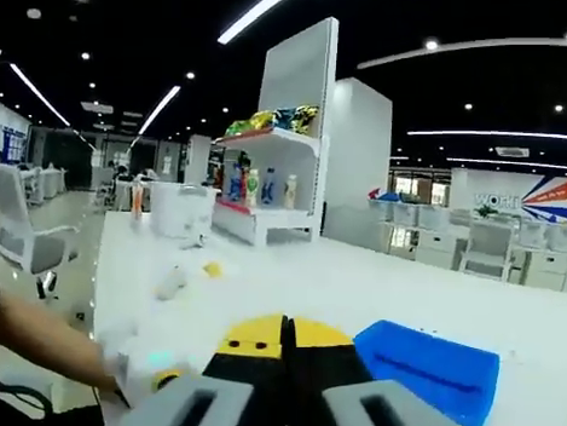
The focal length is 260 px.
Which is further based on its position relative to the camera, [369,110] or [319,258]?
[369,110]

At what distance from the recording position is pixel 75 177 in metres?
5.12

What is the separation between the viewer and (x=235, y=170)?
1375 millimetres

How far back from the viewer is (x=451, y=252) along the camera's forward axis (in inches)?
78.78

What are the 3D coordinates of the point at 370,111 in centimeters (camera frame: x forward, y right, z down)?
(319.1, 121.0, -139.0)

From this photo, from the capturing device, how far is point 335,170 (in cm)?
303.6

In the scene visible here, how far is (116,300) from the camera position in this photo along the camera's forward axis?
1.490ft

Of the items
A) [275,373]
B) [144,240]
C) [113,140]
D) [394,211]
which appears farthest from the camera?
[113,140]

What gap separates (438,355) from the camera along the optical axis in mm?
305

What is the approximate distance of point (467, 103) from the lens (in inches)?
116.20

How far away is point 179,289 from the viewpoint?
591mm

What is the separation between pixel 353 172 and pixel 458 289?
98.06 inches

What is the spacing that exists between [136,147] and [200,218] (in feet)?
20.19

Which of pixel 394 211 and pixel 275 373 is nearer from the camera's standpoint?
pixel 275 373

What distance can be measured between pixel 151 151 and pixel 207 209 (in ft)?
19.90

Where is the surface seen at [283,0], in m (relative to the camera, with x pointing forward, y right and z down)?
(1.577, -0.015, -1.758)

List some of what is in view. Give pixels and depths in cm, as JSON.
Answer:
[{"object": "box", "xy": [429, 367], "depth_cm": 31.0}]

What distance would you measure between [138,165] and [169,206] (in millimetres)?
6014
